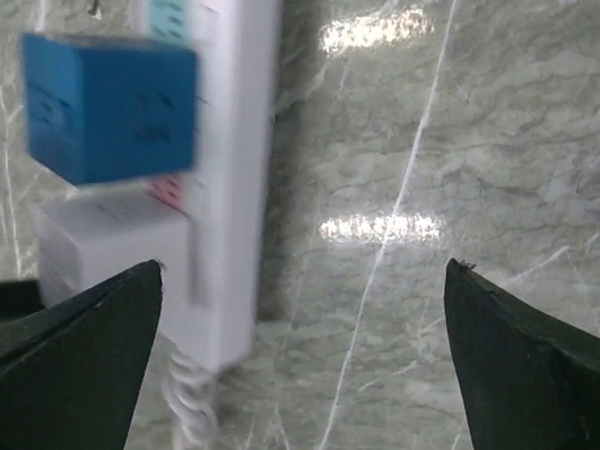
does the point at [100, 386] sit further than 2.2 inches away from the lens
Yes
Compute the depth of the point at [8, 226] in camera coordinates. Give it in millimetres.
Around 417 millimetres
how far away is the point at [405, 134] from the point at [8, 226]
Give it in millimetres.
Around 330 millimetres
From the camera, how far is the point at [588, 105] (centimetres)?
Around 22.0 centimetres
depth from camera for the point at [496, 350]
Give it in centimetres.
Around 10.2 centimetres
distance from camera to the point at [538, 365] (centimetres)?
Around 8.2 centimetres
